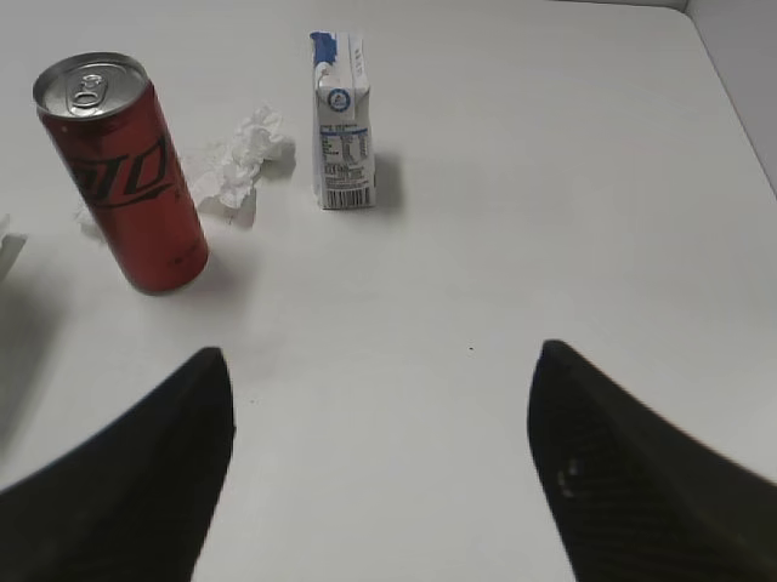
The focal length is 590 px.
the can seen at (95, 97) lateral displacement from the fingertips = left by 5 inches
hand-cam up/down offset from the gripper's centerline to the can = up by 1 inch
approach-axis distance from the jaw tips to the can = 8 inches
